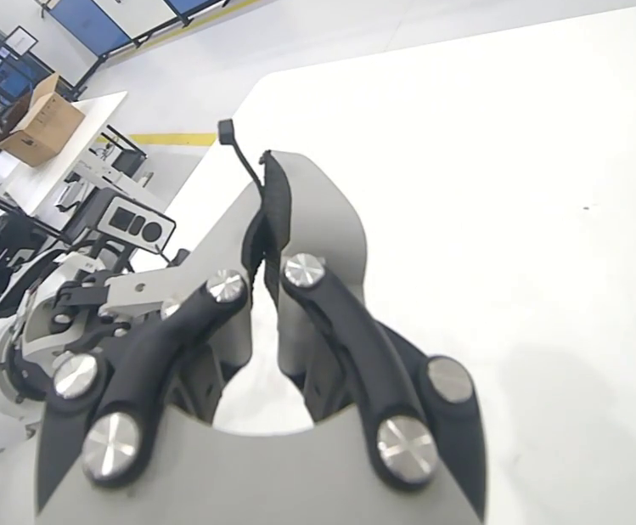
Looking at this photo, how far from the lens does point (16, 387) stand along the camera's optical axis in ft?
0.867

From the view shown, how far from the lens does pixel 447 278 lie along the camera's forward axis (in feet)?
1.131

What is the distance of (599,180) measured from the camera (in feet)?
1.031

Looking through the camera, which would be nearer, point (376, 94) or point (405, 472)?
point (405, 472)

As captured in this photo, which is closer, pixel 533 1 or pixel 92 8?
pixel 533 1

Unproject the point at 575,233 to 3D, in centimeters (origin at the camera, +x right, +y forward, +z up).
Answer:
(19.0, 31.0, 2.7)

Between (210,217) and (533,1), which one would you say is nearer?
(210,217)

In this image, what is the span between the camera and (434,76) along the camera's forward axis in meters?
0.448

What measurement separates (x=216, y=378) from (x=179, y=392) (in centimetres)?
1.3

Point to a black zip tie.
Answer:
[239, 149]

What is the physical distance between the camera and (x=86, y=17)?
12.275 ft

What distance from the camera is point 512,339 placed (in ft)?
0.995

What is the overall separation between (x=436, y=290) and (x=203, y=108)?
7.370 feet

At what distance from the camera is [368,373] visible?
7.3 centimetres

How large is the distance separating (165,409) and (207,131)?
7.170 ft

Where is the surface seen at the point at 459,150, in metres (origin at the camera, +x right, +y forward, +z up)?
(0.143, 0.390, 0.116)

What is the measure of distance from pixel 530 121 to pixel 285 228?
0.351 meters

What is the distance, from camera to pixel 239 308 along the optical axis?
0.084 m
